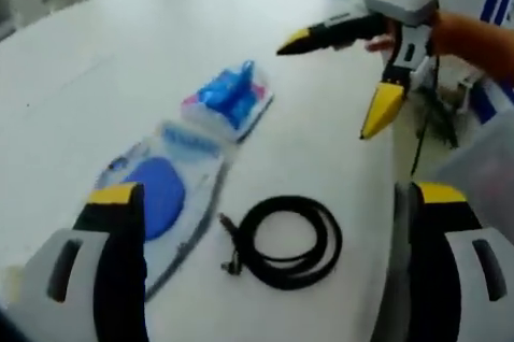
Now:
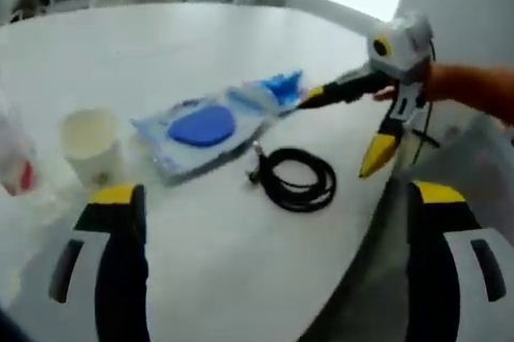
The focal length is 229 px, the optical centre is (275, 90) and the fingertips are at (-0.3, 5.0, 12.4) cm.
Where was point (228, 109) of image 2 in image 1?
[170, 161]
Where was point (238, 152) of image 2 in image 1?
[200, 231]
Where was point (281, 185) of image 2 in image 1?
[269, 264]
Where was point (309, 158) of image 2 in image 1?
[296, 203]
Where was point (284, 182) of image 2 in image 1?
[272, 259]
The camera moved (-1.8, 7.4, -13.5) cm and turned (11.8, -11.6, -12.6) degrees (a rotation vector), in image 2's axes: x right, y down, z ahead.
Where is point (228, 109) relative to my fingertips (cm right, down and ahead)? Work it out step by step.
Same point in image 1: (170, 161)
Lens distortion: large, but it has little effect on this depth
Corrected for the turn = (170, 161) rotated by (-11.8, 11.6, 12.6) degrees = (198, 188)
Shift in y = 188 - 109 = 79 px
Pixels from centre = 188 - 90 = 98 px
Depth = (focal length · move down - pixels from centre · move ahead) / shift = (229 · 7.4 - 98 · (-13.5)) / 79 = (1694.6 - (-1323)) / 79 = 3017.6 / 79 = 38.2 cm
Right of the camera = (x - centre x) · depth / focal length = (228 - 275) · 38.2 / 229 = -7.8 cm
Down from the camera = (y - centre y) · depth / focal length = (109 - 90) · 38.2 / 229 = 3.2 cm
From the fingertips = (right, down, depth) - fingertips = (-7.8, 3.2, 38.2) - (-0.3, 5.0, 12.4) = (-7.5, -1.8, 25.8) cm
Would closing now pinch that exact spot? no
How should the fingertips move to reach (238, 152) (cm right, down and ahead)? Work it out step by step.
Same point in image 1: (200, 231)
Lens distortion: too large to triangulate
Depth by eye ≈ 30.8 cm
Right of the camera ≈ -5.1 cm
Down from the camera ≈ 8.6 cm
From the fingertips = (right, down, depth) - fingertips = (-5.1, 8.6, 30.8) - (-0.3, 5.0, 12.4) = (-4.8, 3.6, 18.4) cm
Would closing now pinch that exact spot? no
